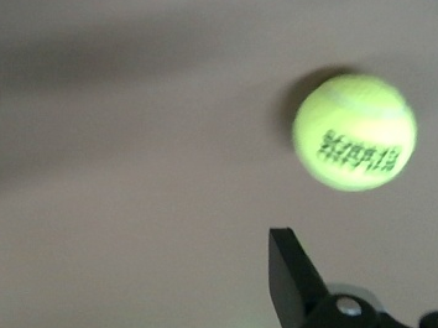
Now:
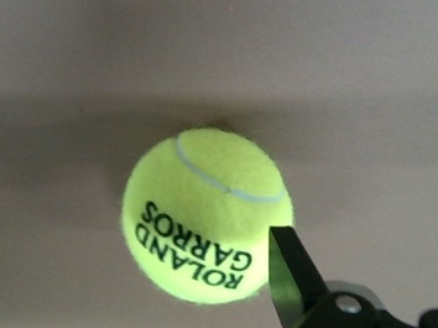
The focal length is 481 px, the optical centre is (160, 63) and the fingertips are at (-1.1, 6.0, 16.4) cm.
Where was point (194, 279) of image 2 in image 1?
[364, 174]
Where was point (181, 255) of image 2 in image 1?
[353, 162]
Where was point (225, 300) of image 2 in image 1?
[382, 183]
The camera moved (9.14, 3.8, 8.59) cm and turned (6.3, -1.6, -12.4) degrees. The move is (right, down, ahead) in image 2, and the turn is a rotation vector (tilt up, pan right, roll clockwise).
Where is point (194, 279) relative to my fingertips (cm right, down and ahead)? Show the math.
Same point in image 1: (364, 174)
Lens distortion: small
Corrected for the turn = (364, 174) rotated by (-6.3, 1.6, 12.4) degrees = (352, 278)
Parallax in x = 352 − 194 = 158 px
Pixels from centre = 352 − 160 = 192 px
Depth = (focal length × move right − pixels from centre × move ahead) ÷ parallax = (481 × 9.14 − 192 × 8.59) ÷ 158 = (4396.34 − 1649.28) ÷ 158 = 2747.06 ÷ 158 = 17.4 cm
Right of the camera = (x − centre x) × depth ÷ focal length = (194 − 160) × 17.4 ÷ 481 = 1.2 cm
Down from the camera = (y − centre y) × depth ÷ focal length = (279 − 63) × 17.4 ÷ 481 = 7.8 cm
From the fingertips = (right, down, depth) − fingertips = (1.2, 7.8, 17.4) − (-1.1, 6.0, 16.4) = (2.3, 1.8, 1.0) cm
Is that point where the fingertips would close? no
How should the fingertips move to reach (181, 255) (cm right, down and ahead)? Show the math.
Same point in image 1: (353, 162)
Lens distortion: small
Corrected for the turn = (353, 162) rotated by (-6.3, 1.6, 12.4) degrees = (343, 263)
Parallax in x = 343 − 181 = 162 px
Pixels from centre = 343 − 160 = 183 px
Depth = (focal length × move right − pixels from centre × move ahead) ÷ parallax = (481 × 9.14 − 183 × 8.59) ÷ 162 = (4396.34 − 1571.97) ÷ 162 = 2824.37 ÷ 162 = 17.4 cm
Right of the camera = (x − centre x) × depth ÷ focal length = (181 − 160) × 17.4 ÷ 481 = 0.8 cm
Down from the camera = (y − centre y) × depth ÷ focal length = (255 − 63) × 17.4 ÷ 481 = 6.9 cm
From the fingertips = (right, down, depth) − fingertips = (0.8, 6.9, 17.4) − (-1.1, 6.0, 16.4) = (1.9, 0.9, 1.0) cm
Is that point where the fingertips would close? maybe
